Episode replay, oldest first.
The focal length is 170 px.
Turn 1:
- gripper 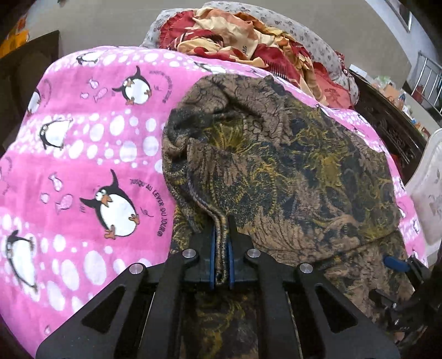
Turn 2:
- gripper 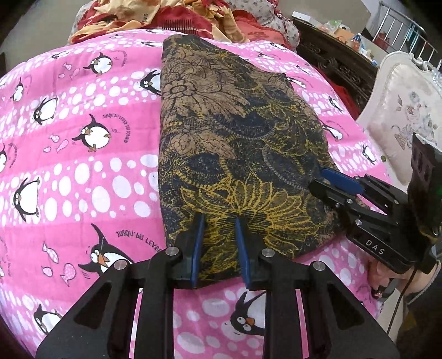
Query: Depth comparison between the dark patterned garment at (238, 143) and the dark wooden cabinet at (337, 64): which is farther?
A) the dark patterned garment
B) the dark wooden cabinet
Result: B
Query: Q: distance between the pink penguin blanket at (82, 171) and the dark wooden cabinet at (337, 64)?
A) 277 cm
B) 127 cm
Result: B
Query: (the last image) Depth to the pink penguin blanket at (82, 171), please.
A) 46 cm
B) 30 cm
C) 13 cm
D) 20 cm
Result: C
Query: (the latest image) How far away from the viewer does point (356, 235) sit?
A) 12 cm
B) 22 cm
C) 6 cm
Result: A
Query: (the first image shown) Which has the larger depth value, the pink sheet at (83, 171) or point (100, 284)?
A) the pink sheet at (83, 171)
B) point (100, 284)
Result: A
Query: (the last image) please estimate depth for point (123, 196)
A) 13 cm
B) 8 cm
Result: A
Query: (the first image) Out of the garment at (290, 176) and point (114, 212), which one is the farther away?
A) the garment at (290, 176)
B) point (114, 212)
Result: A
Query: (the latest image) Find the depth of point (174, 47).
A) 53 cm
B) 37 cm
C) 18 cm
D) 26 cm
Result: C
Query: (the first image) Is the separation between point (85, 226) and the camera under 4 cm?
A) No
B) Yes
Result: A
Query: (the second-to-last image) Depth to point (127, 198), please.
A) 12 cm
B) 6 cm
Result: A
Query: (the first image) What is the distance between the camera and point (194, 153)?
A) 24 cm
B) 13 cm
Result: B
